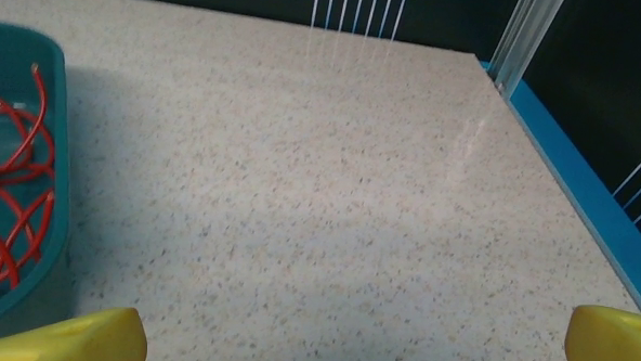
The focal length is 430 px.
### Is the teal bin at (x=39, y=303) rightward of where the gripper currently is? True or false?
False

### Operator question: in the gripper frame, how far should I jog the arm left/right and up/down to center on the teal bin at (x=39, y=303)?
Left: 12.8 centimeters / down: 5.2 centimeters

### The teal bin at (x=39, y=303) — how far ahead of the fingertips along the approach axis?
About 6.2 centimeters

